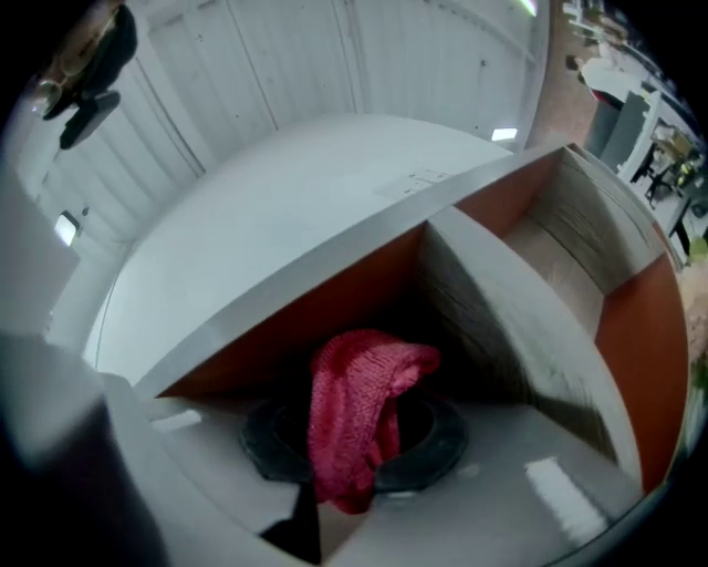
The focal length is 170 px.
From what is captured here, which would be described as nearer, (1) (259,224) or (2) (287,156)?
(1) (259,224)

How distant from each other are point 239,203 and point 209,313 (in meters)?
0.333

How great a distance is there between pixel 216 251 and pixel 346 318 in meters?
0.387

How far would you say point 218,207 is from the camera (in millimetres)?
418

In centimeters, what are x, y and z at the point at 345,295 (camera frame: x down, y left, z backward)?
(0.4, 0.3, -5.1)

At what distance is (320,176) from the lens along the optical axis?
0.360 m

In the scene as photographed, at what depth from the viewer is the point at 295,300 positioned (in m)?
0.041

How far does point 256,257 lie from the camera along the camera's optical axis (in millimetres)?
257

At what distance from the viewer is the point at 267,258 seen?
0.250 metres

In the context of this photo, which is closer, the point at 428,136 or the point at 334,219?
the point at 334,219

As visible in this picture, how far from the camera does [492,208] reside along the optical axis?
6.8cm

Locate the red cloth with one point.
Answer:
(360, 416)

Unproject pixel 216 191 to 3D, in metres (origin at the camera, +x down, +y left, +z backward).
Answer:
(-0.379, 0.579, -0.527)

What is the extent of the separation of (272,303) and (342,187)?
1.104 feet

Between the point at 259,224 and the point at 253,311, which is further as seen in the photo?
the point at 259,224

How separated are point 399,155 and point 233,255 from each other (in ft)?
1.466

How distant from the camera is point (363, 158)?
0.377 meters

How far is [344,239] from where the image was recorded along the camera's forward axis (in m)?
0.046
